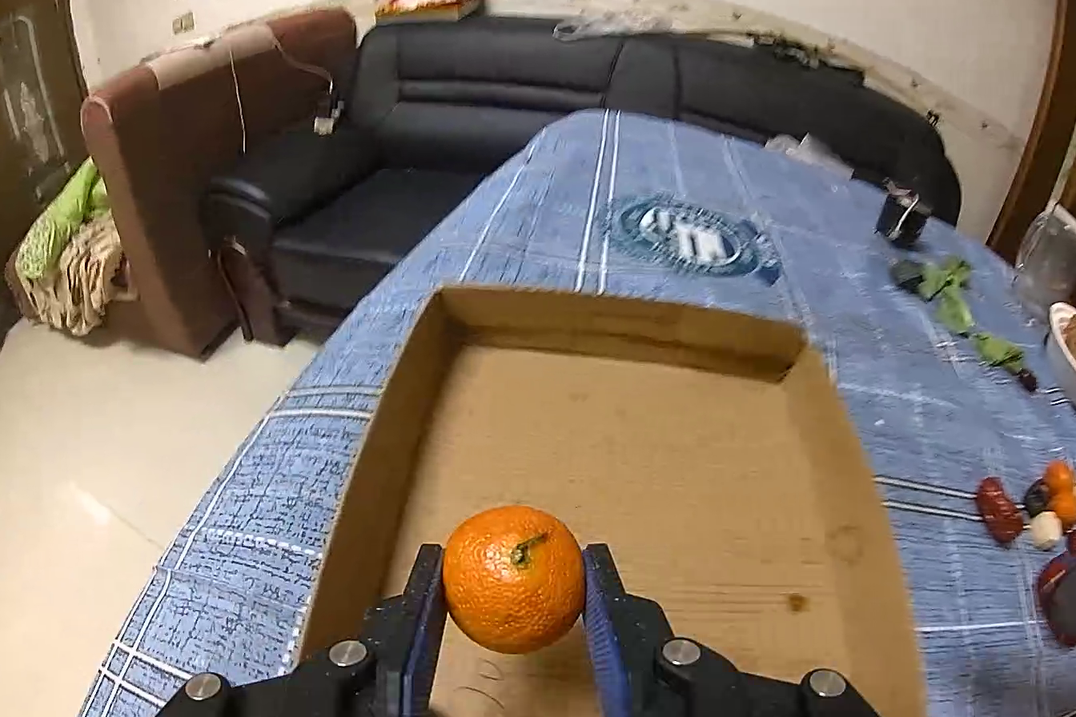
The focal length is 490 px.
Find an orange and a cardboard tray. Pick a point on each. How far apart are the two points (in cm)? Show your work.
Orange: pixel (515, 577), depth ≈ 10.1 cm
Cardboard tray: pixel (677, 468), depth ≈ 21.5 cm
Difference in the image plane ≈ 7.5 cm
Depth difference = 21.5 - 10.1 = 11.4 cm
Straight-line distance = √(difference in the image plane² + depth difference²) = √(7.5² + 11.4²) = 13.6 cm
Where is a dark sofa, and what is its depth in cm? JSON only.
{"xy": [484, 124], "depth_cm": 115.0}
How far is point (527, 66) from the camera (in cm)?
106.1
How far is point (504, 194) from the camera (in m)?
0.380
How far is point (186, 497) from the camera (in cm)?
106.5
